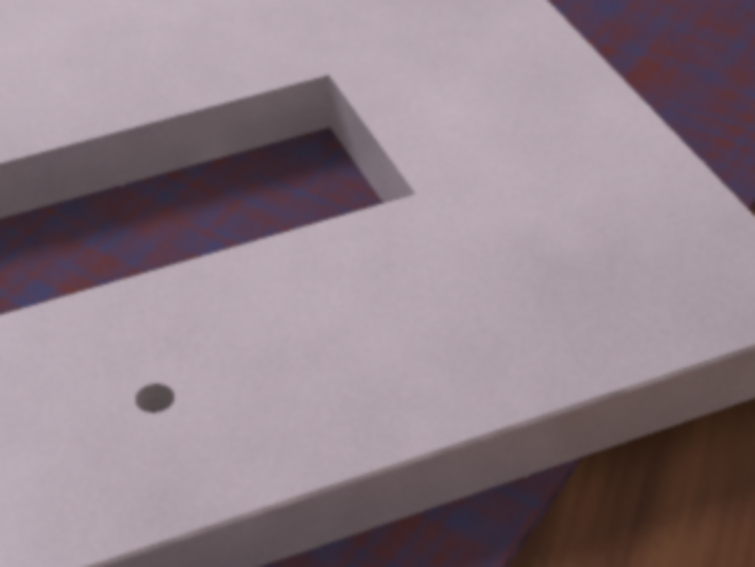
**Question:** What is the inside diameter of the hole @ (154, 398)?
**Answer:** about 0.6 centimetres

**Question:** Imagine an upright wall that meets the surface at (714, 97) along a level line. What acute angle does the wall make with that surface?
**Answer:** about 90°

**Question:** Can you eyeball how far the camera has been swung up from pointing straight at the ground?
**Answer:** about 47°

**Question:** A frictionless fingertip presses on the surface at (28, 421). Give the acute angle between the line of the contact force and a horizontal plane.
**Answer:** about 90°

